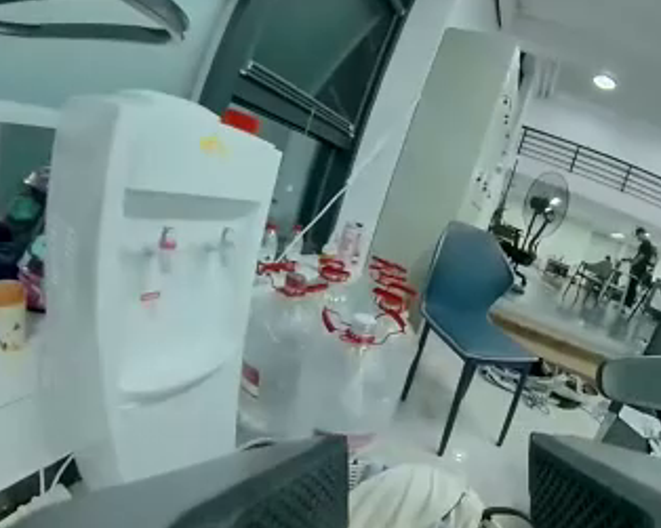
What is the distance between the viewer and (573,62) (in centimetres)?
196.0

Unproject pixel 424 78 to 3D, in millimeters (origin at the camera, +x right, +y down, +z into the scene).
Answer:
(437, -994, 1512)

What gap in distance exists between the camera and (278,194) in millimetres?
1950

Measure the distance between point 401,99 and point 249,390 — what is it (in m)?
1.527

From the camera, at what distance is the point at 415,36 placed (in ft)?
5.011

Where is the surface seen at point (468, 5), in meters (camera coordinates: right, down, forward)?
(0.717, -1.634, 1.538)

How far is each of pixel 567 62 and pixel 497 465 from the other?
10.310 ft

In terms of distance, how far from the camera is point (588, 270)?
3857 millimetres

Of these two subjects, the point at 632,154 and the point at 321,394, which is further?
the point at 632,154

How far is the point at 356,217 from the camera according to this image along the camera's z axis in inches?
68.47

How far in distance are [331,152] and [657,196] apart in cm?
652.8

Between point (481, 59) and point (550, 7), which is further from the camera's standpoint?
point (550, 7)

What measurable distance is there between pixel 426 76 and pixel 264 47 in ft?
2.749

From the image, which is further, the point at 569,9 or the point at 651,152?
the point at 651,152

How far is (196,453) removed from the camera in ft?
2.020

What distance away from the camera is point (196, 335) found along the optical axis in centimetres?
56.9

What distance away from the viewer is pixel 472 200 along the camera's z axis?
1619mm

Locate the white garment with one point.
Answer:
(401, 505)
